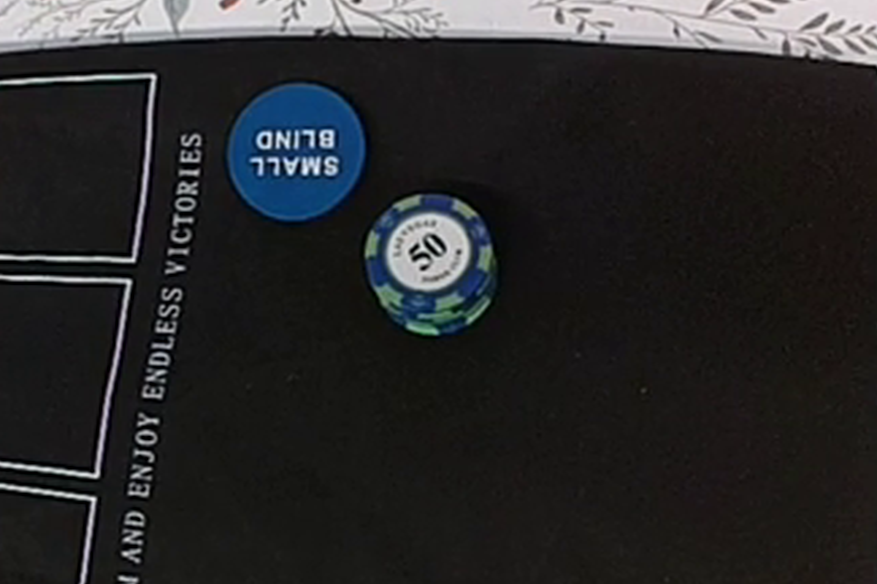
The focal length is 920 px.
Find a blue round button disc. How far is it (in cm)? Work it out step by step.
Position in the image: (299, 141)
Endpoints: (228, 152), (364, 152)
Span in the image = 364 - 228 = 136 px
Real span: about 4.8 cm
Distance = focal length * real span / span in the image = 920 * 4.8 / 136 = 32.5 cm
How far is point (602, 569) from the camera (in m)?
0.266
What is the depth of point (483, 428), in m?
0.283
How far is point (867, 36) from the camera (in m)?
0.296
